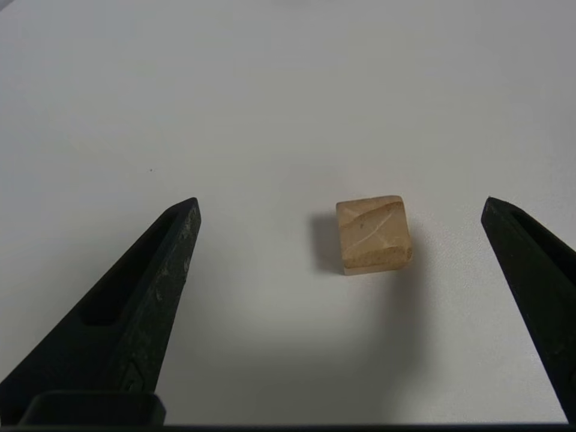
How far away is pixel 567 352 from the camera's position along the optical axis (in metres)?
0.079

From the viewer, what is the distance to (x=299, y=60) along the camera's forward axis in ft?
0.633

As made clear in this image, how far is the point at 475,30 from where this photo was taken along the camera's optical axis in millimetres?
181

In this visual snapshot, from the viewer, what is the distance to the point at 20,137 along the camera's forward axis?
20.8 centimetres

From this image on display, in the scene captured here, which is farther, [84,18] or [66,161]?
[84,18]

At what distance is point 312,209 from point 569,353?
11.0 centimetres

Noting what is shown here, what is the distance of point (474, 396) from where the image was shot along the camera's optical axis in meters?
0.142

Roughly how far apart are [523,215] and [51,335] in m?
0.115

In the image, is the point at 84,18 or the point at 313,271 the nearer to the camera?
the point at 313,271

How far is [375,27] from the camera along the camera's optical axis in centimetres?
19.1

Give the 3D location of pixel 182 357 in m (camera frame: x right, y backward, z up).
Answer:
(-0.044, -0.165, -0.060)

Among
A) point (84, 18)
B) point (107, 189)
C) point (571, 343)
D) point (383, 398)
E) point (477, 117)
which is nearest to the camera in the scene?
point (571, 343)

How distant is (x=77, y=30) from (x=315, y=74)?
13.9cm

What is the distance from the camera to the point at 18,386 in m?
0.064

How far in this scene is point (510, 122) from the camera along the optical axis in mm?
167

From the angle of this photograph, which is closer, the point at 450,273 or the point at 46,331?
the point at 450,273

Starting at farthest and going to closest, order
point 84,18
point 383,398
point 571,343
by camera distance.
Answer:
point 84,18 > point 383,398 > point 571,343

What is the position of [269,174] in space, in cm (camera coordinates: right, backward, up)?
(-0.8, -17.9, 1.9)

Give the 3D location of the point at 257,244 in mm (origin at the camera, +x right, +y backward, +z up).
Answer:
(-13, -172, -13)

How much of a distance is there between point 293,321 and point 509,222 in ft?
0.304

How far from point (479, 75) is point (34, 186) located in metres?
0.223

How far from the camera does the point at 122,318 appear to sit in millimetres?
76

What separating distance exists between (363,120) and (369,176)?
0.090ft
